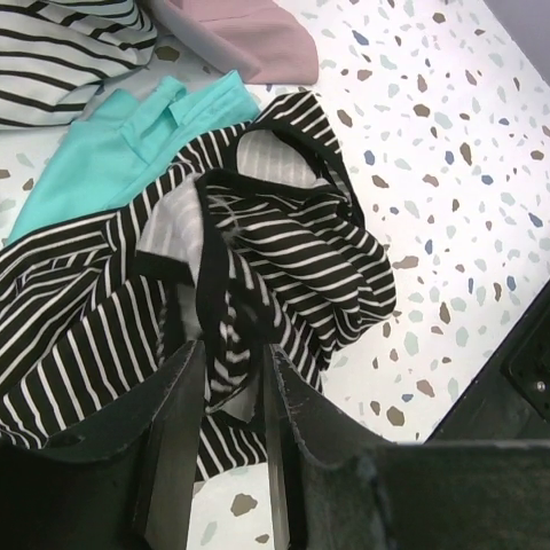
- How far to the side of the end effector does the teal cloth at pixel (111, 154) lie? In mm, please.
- Around 100 millimetres left.
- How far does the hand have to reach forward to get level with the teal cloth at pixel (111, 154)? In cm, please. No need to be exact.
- About 21 centimetres.
